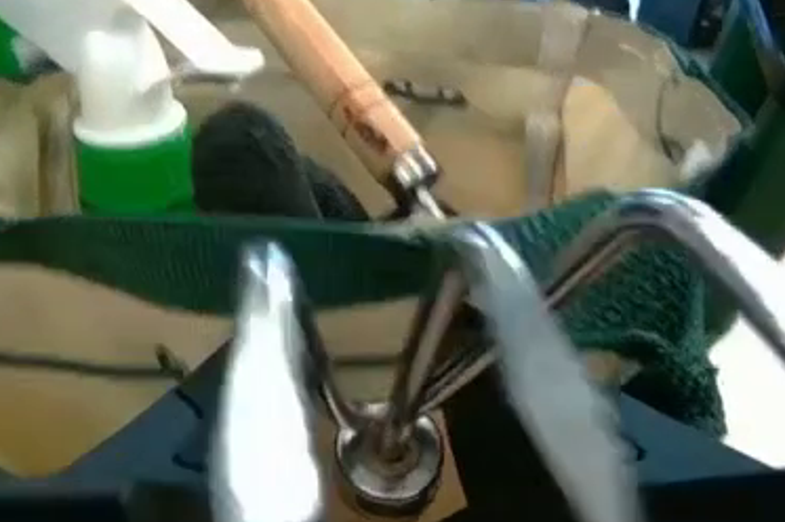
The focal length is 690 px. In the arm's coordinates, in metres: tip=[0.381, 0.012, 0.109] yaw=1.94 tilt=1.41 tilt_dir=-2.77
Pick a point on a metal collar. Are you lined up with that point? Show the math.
Metal collar: at (381, 464)
Where the gripper would land, going straight down: below the picture
Gap right in the picture ≈ -0.002 m
Gap up in the picture ≈ -0.025 m, ignoring height (the point only appears above the landing spot because of the viewpoint)
Picture right, in the arm's axes = (cos(yaw), sin(yaw)) = (cos(1.94), sin(1.94)) = (-0.361, 0.933)
Picture up, in the arm's axes = (-sin(yaw), cos(yaw)) = (-0.933, -0.361)
Move = gap right * picture right + gap up * picture up = -0.002 * (-0.361, 0.933) + (-0.025) * (-0.933, -0.361) = (0.024, 0.007) m
Goal = tip + move = (0.381, 0.012) + (0.024, 0.007) = (0.405, 0.019) m
Length of the move = sqrt(0.024^2 + 0.007^2) = 0.025 m
Lined up (within 0.02 m)? 0.025 >= 0.02, so no
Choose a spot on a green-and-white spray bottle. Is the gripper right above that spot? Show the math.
Green-and-white spray bottle: at (97, 38)
Where the gripper would land, going straight down: below the picture
Gap right in the picture ≈ -0.056 m
Gap up in the picture ≈ 0.065 m
Picture right, in the arm's axes = (cos(yaw), sin(yaw)) = (cos(1.94), sin(1.94)) = (-0.361, 0.933)
Picture up, in the arm's axes = (-sin(yaw), cos(yaw)) = (-0.933, -0.361)
Move = gap right * picture right + gap up * picture up = -0.056 * (-0.361, 0.933) + 0.065 * (-0.933, -0.361) = (-0.040, -0.076) m
Goal = tip + move = (0.381, 0.012) + (-0.040, -0.076) = (0.341, -0.064) m
Length of the move = sqrt((-0.040)^2 + (-0.076)^2) = 0.086 m
Lined up (within 0.02 m)? 0.086 >= 0.02, so no
